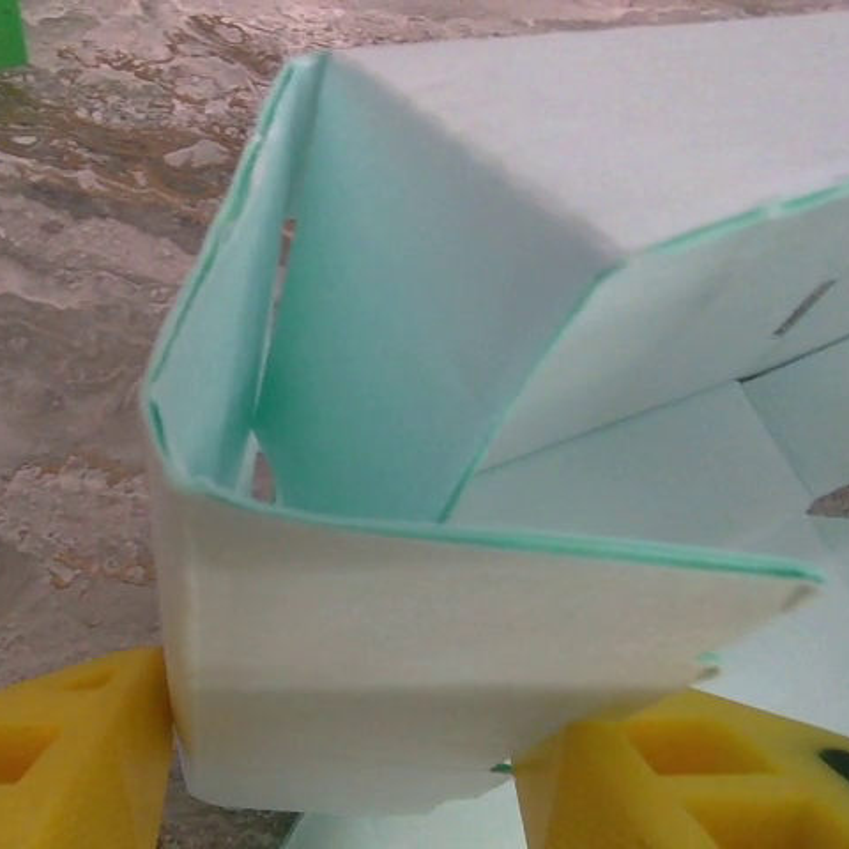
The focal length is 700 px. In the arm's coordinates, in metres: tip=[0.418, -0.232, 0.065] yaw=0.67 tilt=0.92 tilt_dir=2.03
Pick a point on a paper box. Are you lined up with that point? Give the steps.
Paper box: at (460, 655)
Where the gripper would land if lowered vertically: (336, 686)
Offset right in the picture ~ 0.002 m
Offset up in the picture ~ -0.001 m
Picture right, in the arm's axes = (cos(yaw), sin(yaw)) = (cos(0.67), sin(0.67)) = (0.784, 0.621)
Picture up, in the arm's axes = (-sin(yaw), cos(yaw)) = (-0.621, 0.784)
Move = offset right * picture right + offset up * picture up = 0.002 * (0.784, 0.621) + (-0.001) * (-0.621, 0.784) = (0.002, 0.000) m
Target = tip + move = (0.418, -0.232) + (0.002, 0.000) = (0.420, -0.232) m
Distance to move = sqrt(0.002**2 + 0.000**2) = 0.002 m
Lined up (within 0.02 m)? 0.002 < 0.02, so yes
